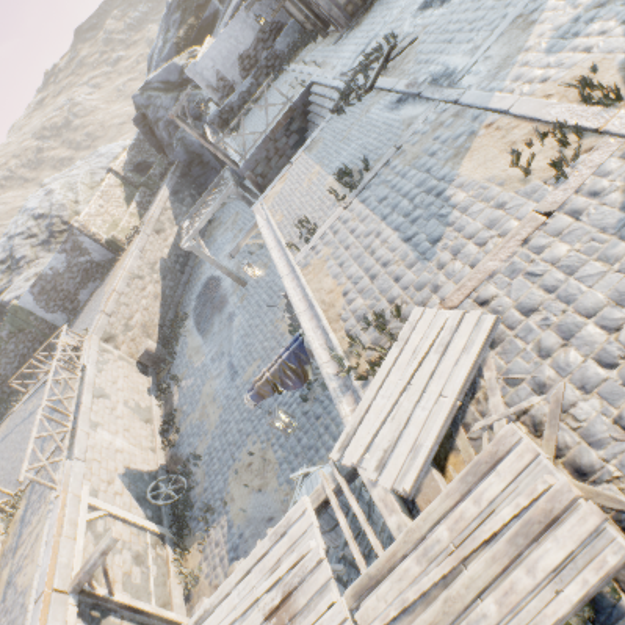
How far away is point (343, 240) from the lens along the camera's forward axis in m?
8.70

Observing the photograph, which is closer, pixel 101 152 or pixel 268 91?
pixel 268 91

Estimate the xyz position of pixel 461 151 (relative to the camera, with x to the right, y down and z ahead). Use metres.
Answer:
(2.17, -2.41, 7.46)

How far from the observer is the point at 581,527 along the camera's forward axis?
3495 millimetres

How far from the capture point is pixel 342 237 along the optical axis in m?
8.80

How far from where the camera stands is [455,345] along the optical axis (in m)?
5.34

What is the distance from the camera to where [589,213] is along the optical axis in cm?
514

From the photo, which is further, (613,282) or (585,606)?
(613,282)

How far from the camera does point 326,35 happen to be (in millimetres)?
18661

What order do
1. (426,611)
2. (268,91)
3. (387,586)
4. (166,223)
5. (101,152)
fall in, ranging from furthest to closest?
(101,152)
(166,223)
(268,91)
(387,586)
(426,611)

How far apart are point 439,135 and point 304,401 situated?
7.25 metres

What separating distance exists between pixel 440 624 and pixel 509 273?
335 cm

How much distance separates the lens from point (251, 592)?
5431 mm

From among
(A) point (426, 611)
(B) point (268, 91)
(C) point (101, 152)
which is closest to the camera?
(A) point (426, 611)

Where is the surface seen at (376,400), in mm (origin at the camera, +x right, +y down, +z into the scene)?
(687, 950, 5696)

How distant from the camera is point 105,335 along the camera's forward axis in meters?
22.0

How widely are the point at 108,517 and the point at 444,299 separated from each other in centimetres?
1102

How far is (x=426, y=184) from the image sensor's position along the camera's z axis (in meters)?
7.68

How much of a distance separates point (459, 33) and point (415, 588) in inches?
382

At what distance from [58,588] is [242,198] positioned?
521 inches

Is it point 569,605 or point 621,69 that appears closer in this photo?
point 569,605

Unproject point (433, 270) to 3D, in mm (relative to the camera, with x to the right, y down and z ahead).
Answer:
(1503, -558, 6469)

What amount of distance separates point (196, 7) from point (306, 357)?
36075 mm
